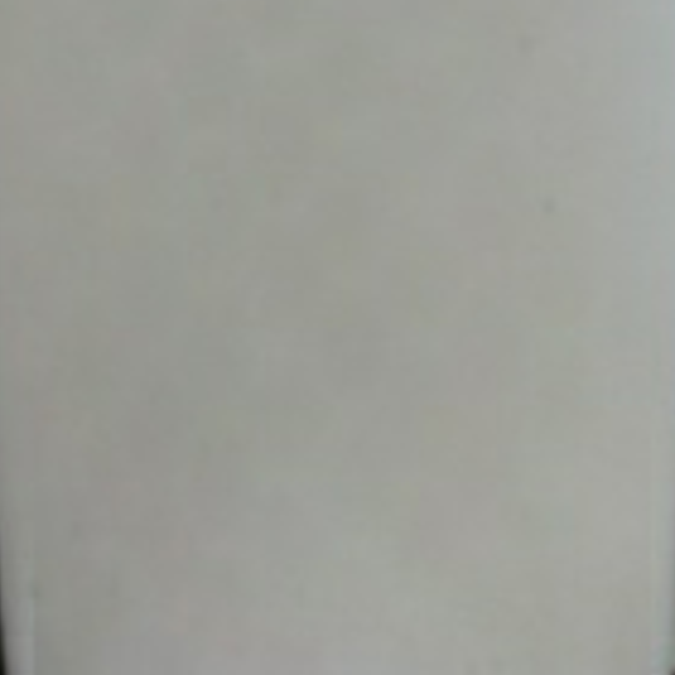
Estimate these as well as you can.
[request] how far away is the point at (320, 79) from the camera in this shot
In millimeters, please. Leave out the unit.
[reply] 61
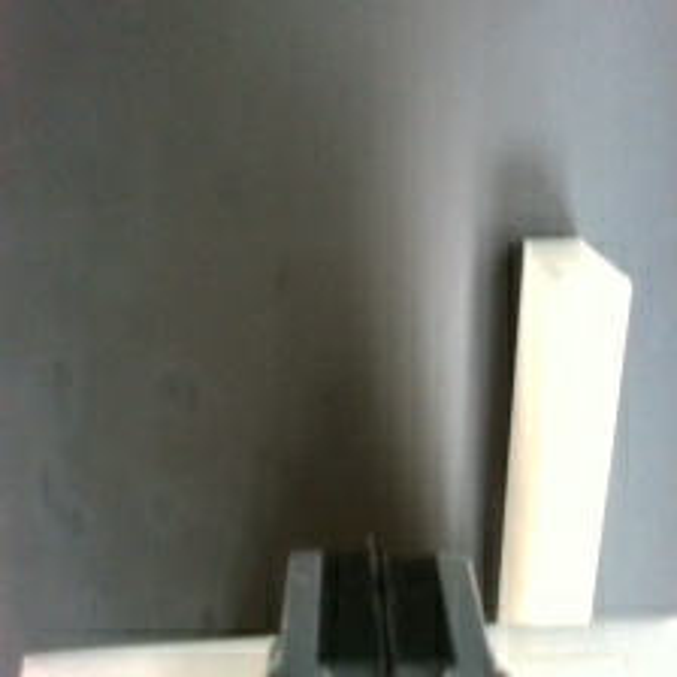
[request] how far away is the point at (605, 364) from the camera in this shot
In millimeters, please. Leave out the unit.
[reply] 149
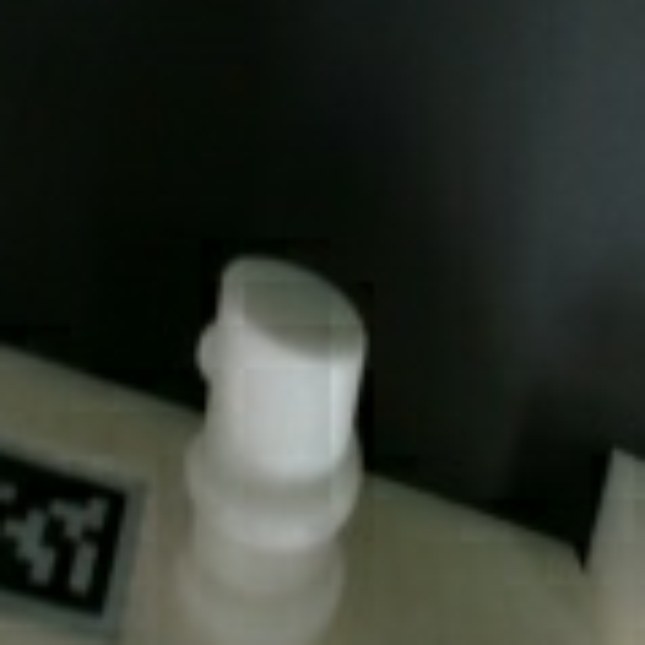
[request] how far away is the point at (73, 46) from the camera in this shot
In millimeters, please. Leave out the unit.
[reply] 134
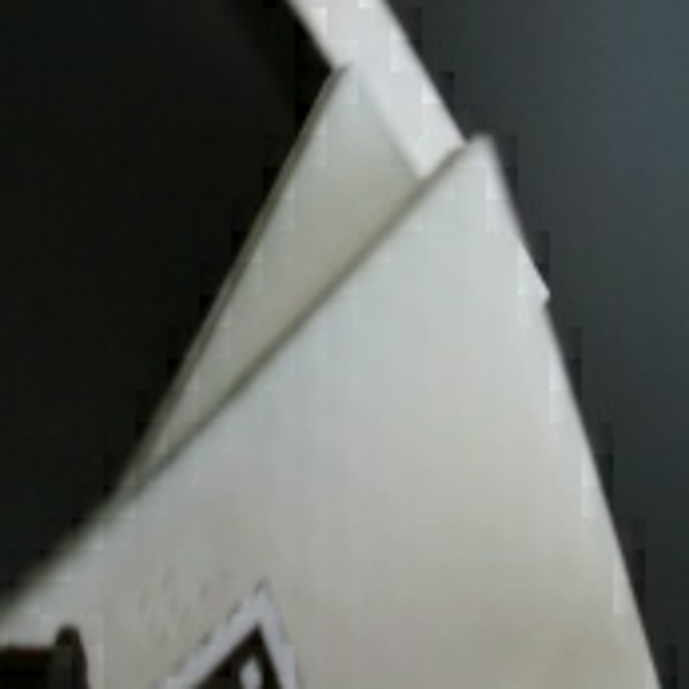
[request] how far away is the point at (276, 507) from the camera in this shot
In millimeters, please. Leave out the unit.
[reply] 93
